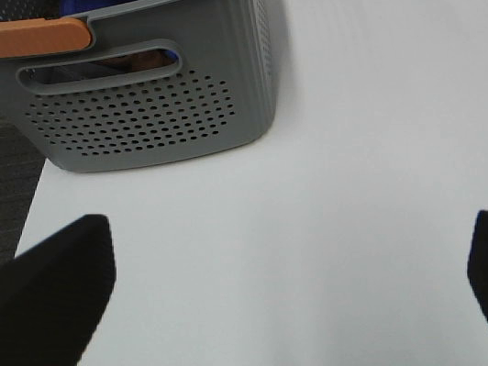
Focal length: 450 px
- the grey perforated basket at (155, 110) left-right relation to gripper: left
